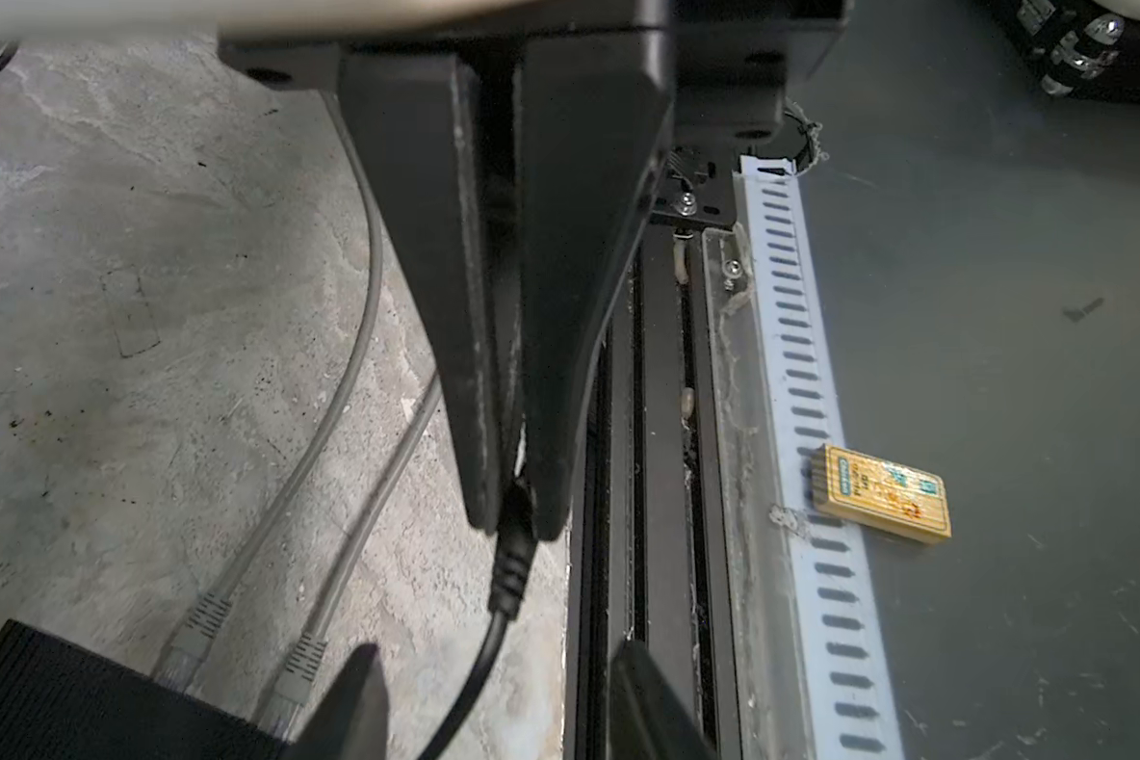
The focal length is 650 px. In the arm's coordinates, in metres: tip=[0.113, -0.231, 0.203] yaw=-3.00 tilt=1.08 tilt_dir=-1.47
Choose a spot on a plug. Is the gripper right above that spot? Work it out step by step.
Plug: at (510, 562)
Spot straight below the gripper: (449, 743)
Gap right in the picture: about 0.005 m
Gap up in the picture: about 0.018 m
Picture right, in the arm's axes = (cos(yaw), sin(yaw)) = (cos(-3.00), sin(-3.00)) = (-0.990, -0.141)
Picture up, in the arm's axes = (-sin(yaw), cos(yaw)) = (0.141, -0.990)
Move = gap right * picture right + gap up * picture up = 0.005 * (-0.990, -0.141) + 0.018 * (0.141, -0.990) = (-0.002, -0.019) m
New position = tip + move = (0.113, -0.231) + (-0.002, -0.019) = (0.111, -0.250) m
Distance to move = sqrt((-0.002)^2 + (-0.019)^2) = 0.019 m
Lined up (within 0.02 m)? 0.019 < 0.02, so yes
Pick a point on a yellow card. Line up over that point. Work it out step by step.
Yellow card: at (881, 497)
Spot straight below the gripper: (449, 743)
Gap right in the picture: about 0.207 m
Gap up in the picture: about 0.092 m
Picture right, in the arm's axes = (cos(yaw), sin(yaw)) = (cos(-3.00), sin(-3.00)) = (-0.990, -0.141)
Picture up, in the arm's axes = (-sin(yaw), cos(yaw)) = (0.141, -0.990)
Move = gap right * picture right + gap up * picture up = 0.207 * (-0.990, -0.141) + 0.092 * (0.141, -0.990) = (-0.192, -0.120) m
New position = tip + move = (0.113, -0.231) + (-0.192, -0.120) = (-0.079, -0.351) m
Distance to move = sqrt((-0.192)^2 + (-0.120)^2) = 0.226 m
Lined up already (within 0.02 m)? 0.226 >= 0.02, so no
